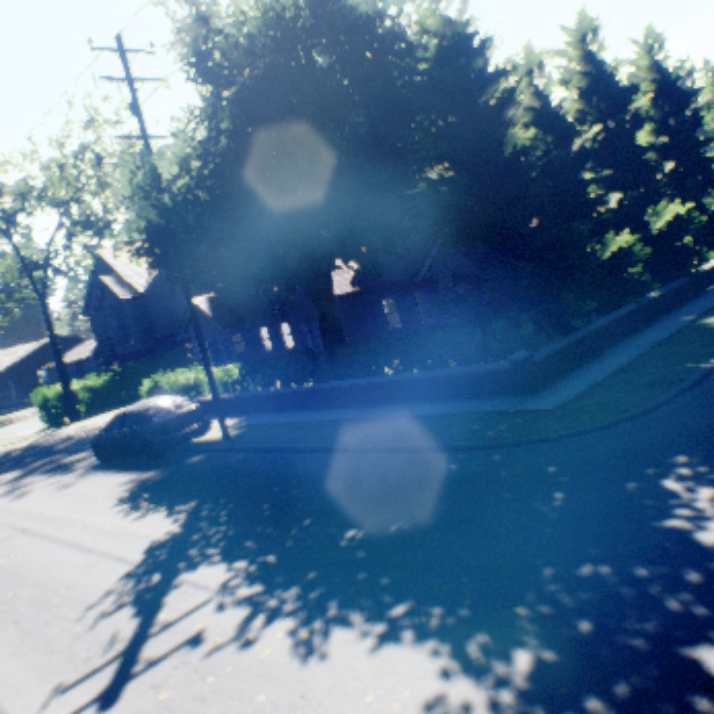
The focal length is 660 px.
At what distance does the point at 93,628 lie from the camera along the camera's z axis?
29.3 feet

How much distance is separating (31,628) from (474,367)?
419 inches

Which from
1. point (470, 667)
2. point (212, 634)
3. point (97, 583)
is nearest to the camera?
point (470, 667)

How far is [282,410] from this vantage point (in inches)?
861

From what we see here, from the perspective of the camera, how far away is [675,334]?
1744 cm

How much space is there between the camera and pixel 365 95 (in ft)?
64.9

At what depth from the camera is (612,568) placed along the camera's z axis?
7.05 m

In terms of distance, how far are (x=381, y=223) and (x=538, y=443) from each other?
33.6 feet

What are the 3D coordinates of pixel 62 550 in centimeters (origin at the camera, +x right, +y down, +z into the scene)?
(-568, 365, 1284)

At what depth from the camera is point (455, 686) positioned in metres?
5.85

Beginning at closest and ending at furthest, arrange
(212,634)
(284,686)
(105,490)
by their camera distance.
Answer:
(284,686) < (212,634) < (105,490)

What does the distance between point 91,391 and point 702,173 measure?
34.4 meters

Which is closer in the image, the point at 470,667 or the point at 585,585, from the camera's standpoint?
the point at 470,667

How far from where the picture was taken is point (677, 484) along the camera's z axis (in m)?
8.62

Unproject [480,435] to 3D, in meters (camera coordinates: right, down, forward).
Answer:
(2.34, 1.42, 12.88)

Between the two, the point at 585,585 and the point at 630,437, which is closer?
the point at 585,585

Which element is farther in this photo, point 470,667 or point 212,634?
point 212,634

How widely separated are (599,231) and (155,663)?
1775 centimetres

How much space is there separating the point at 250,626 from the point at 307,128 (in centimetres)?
1497

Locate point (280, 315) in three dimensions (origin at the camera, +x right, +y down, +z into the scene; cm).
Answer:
(-431, -247, 3669)

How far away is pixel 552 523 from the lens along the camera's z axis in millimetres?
8445

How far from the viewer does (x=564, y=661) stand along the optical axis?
5.81 metres

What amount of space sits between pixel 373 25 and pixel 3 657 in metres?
19.3
